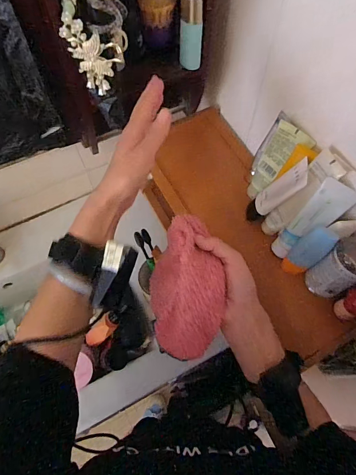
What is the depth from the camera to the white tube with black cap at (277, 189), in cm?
50.7
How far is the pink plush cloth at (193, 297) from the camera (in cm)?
38.8
